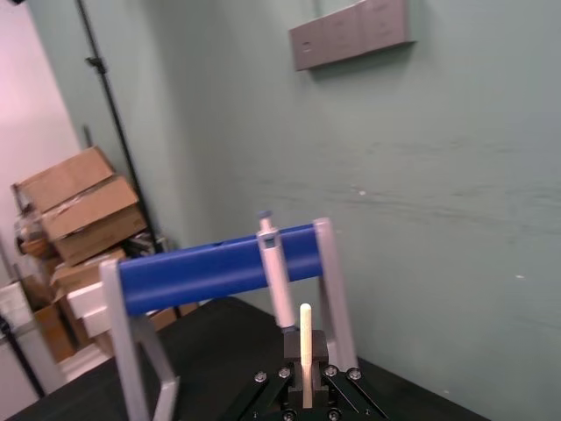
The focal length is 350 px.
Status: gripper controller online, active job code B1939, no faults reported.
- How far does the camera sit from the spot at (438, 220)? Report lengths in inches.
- 27.2 in
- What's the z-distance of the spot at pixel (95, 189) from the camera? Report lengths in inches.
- 62.1 in
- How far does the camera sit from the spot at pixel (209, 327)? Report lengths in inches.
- 28.9 in
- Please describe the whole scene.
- A blue bar held up by pale legs stands on a black surface, with a slim white and blue pen-like item against it. Brown boxes are piled up on the left, and a plain greenish-grey wall with a light-coloured switch or socket panel is behind. Part of a black gripper holding a pale, round-tipped stick shows at the bottom.
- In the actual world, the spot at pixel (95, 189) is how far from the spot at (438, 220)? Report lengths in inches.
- 58.3 in
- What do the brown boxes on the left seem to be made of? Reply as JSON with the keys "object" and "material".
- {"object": "brown boxes", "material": "cardboard"}
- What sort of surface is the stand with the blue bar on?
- A flat black surface
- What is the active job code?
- B1939
